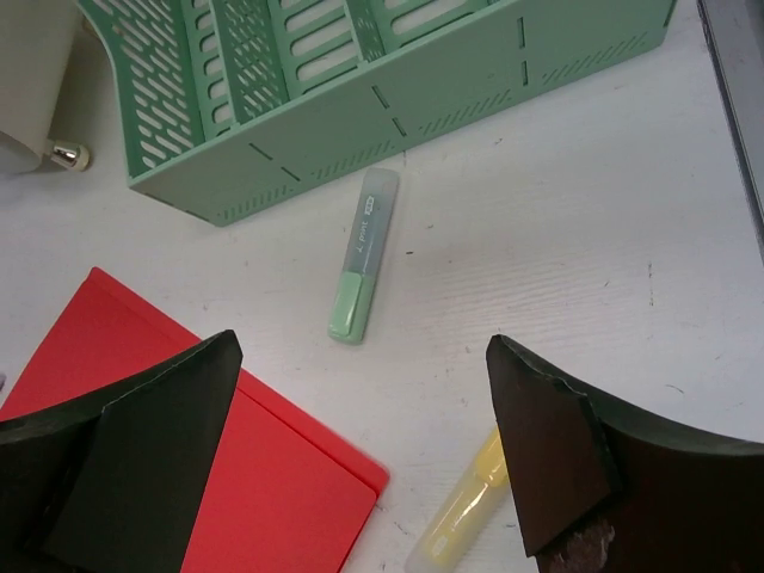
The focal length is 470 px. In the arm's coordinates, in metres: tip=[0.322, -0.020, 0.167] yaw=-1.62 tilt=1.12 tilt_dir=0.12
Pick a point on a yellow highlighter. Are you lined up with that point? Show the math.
Yellow highlighter: pixel (460, 513)
Spot straight below the gripper: (454, 368)
Offset right in the image: about 0.003 m
Offset up in the image: about -0.082 m
Image right, in the arm's axes = (cos(yaw), sin(yaw)) = (cos(-1.62), sin(-1.62)) = (-0.049, -0.999)
Image up, in the arm's axes = (-sin(yaw), cos(yaw)) = (0.999, -0.049)
Move = offset right * image right + offset up * image up = 0.003 * (-0.049, -0.999) + (-0.082) * (0.999, -0.049) = (-0.082, 0.001) m
Target = tip + move = (0.322, -0.020) + (-0.082, 0.001) = (0.240, -0.019) m
Length of the move = sqrt((-0.082)^2 + 0.001^2) = 0.082 m
Lined up (within 0.02 m)? 0.082 >= 0.02, so no
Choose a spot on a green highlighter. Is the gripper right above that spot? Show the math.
Green highlighter: pixel (362, 257)
Spot straight below the gripper: (454, 368)
Offset right in the image: about -0.056 m
Offset up in the image: about 0.071 m
Image right, in the arm's axes = (cos(yaw), sin(yaw)) = (cos(-1.62), sin(-1.62)) = (-0.049, -0.999)
Image up, in the arm's axes = (-sin(yaw), cos(yaw)) = (0.999, -0.049)
Move = offset right * image right + offset up * image up = -0.056 * (-0.049, -0.999) + 0.071 * (0.999, -0.049) = (0.074, 0.052) m
Target = tip + move = (0.322, -0.020) + (0.074, 0.052) = (0.396, 0.032) m
Length of the move = sqrt(0.074^2 + 0.052^2) = 0.090 m
Lined up (within 0.02 m)? 0.090 >= 0.02, so no
